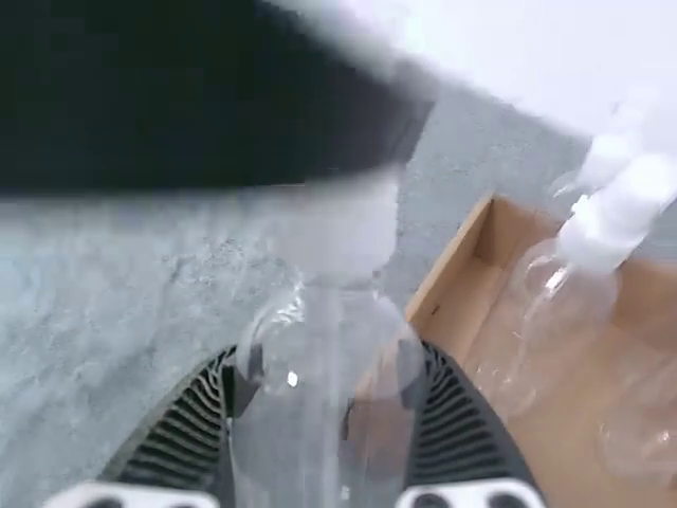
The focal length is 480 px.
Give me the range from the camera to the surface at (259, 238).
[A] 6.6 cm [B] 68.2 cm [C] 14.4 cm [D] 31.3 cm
D
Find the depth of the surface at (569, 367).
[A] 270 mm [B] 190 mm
A
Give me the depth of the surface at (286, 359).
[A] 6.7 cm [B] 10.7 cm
B
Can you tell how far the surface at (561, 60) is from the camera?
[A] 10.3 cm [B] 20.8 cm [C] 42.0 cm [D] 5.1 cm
C
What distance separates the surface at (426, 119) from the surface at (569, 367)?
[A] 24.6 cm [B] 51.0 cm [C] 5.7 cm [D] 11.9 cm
A
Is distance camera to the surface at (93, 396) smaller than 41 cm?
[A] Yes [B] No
A
